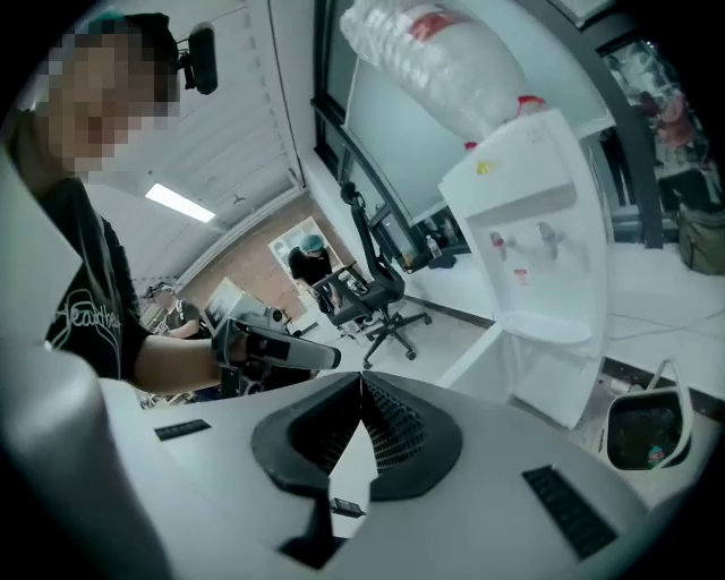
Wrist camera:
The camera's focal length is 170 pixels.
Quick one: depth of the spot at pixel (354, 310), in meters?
about 1.145 meters
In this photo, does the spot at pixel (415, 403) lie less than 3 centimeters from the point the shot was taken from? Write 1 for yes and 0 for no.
0
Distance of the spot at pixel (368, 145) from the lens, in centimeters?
about 135.9 centimeters
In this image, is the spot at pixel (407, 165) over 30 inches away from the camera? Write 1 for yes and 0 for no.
1
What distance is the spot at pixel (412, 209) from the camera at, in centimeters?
about 148.5 centimeters
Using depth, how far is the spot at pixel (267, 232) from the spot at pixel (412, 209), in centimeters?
about 287.1 centimeters
